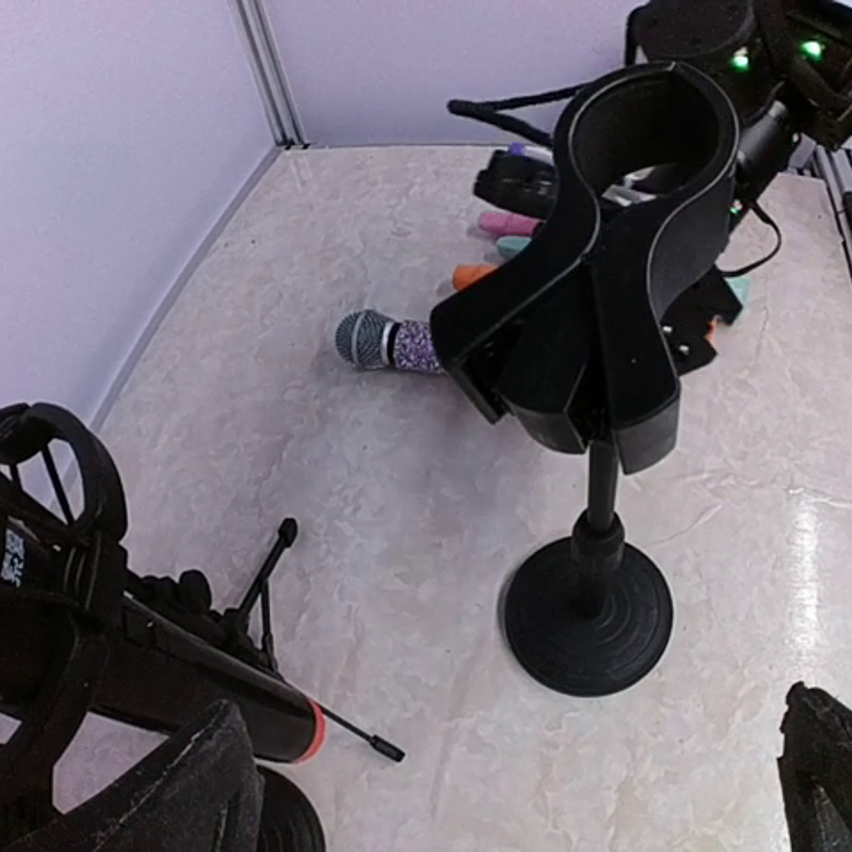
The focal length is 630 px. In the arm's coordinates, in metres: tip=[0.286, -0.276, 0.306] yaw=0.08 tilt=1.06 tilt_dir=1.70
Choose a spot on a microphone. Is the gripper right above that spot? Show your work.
Microphone: pixel (371, 341)
Going straight down, the gripper lands at: (563, 788)
Error right in the picture ≈ -0.133 m
Error up in the picture ≈ 0.323 m
Picture right, in the arm's axes = (cos(yaw), sin(yaw)) = (cos(0.08), sin(0.08)) = (0.997, 0.080)
Picture up, in the arm's axes = (-sin(yaw), cos(yaw)) = (-0.080, 0.997)
Move = error right · picture right + error up · picture up = -0.133 · (0.997, 0.080) + 0.323 · (-0.080, 0.997) = (-0.158, 0.311) m
Target = tip + move = (0.286, -0.276) + (-0.158, 0.311) = (0.128, 0.035) m
Distance to move = √((-0.158)² + 0.311²) = 0.349 m
Lined up (within 0.02 m)? 0.349 ≥ 0.02, so no
